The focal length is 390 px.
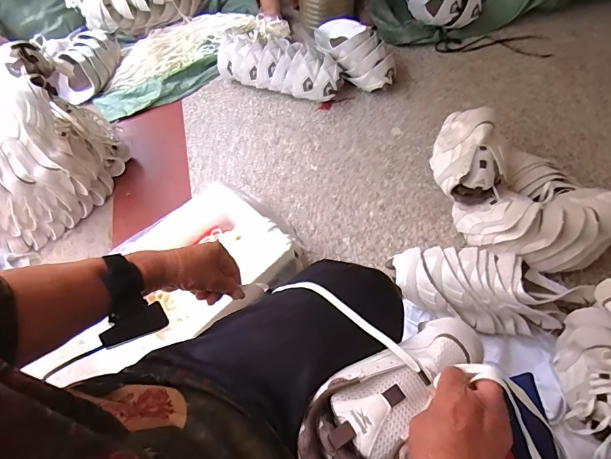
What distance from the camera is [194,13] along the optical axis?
1442 mm

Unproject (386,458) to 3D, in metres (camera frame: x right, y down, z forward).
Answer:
(0.072, 0.204, 0.350)

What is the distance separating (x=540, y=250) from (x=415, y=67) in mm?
772

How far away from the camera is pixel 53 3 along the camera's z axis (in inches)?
58.69

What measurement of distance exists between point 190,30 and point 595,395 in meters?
1.550

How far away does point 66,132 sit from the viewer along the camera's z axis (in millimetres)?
949

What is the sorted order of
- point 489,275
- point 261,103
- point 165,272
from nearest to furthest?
point 165,272 < point 489,275 < point 261,103

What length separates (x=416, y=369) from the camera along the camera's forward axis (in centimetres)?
39.8

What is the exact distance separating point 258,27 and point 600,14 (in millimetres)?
1186

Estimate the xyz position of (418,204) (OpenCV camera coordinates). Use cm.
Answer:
(29.9, -6.8, 104.2)

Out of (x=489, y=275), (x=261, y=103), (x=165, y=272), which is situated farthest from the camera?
(x=261, y=103)

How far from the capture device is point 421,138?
1.152 m

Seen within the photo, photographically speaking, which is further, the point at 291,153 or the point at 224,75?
the point at 224,75

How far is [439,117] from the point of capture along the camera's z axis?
1191 millimetres

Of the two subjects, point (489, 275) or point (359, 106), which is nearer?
point (489, 275)

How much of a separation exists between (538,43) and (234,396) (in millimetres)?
1545

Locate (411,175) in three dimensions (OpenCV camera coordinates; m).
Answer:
(0.295, -0.150, 1.093)

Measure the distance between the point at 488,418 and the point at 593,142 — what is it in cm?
111.1

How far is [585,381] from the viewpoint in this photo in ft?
2.328

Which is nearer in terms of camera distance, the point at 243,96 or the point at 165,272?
the point at 165,272

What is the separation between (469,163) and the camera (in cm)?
86.1

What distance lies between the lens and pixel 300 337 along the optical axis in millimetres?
404

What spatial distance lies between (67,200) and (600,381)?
4.048 feet
